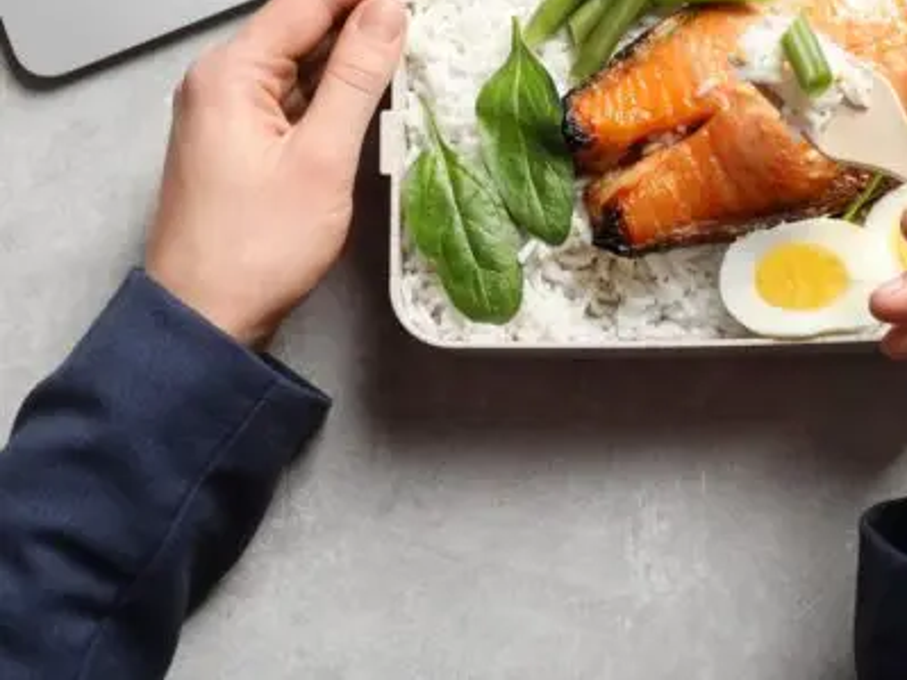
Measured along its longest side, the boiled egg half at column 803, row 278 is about 5 centimeters.
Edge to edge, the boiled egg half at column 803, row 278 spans 3 centimeters.
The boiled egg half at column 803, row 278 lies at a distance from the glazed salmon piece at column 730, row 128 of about 5 centimeters.
